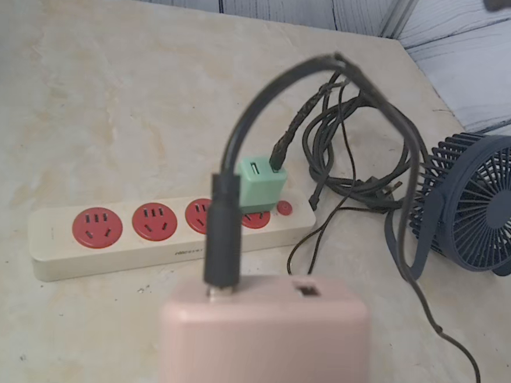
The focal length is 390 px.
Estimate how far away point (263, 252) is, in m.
0.38
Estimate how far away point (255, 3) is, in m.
0.64
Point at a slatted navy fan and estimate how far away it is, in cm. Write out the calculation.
Location: (481, 194)
Endpoints: (478, 134), (478, 270)
Apparent size = 270 − 134 = 136 px
Actual size ≈ 12.5 cm
Depth = focal length × actual size ÷ apparent size = 390 × 12.5 ÷ 136 = 35.8 cm
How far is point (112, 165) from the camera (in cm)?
38.4
